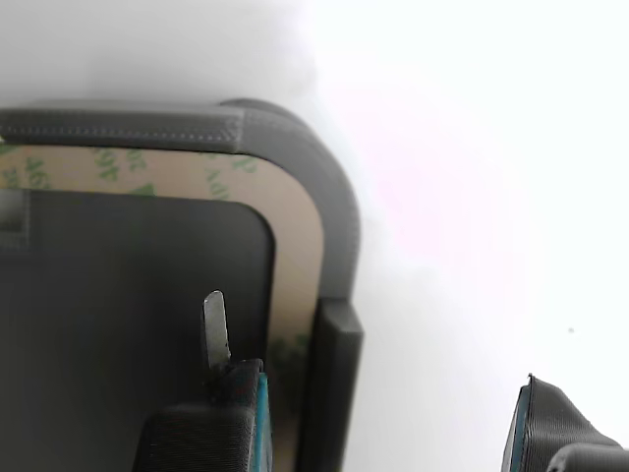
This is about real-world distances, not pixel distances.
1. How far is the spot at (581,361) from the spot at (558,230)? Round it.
0.06 m.
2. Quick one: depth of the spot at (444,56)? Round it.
0.21 m.
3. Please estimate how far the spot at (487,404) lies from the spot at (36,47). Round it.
0.21 m.
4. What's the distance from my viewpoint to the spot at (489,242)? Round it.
0.23 m.
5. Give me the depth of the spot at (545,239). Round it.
0.23 m.
